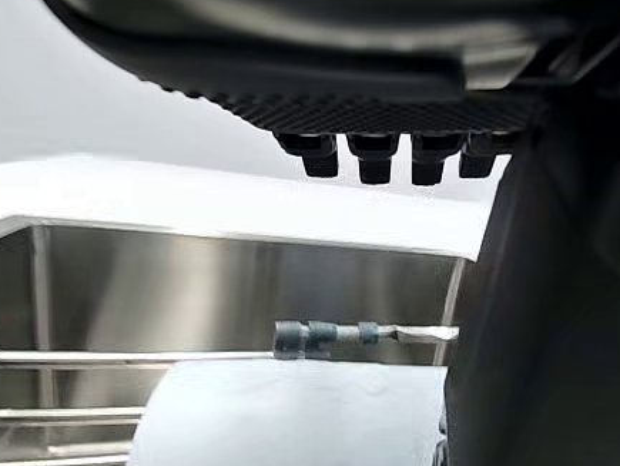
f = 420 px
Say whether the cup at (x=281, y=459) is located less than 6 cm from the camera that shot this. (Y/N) N.
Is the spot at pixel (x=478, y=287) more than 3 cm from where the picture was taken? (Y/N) Y.
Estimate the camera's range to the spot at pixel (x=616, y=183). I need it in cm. 4.0 cm.
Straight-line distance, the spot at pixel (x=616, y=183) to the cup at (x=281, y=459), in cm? 11.6 cm.
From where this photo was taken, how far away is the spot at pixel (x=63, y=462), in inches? 6.8 in.
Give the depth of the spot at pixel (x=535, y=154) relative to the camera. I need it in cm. 5.1 cm.
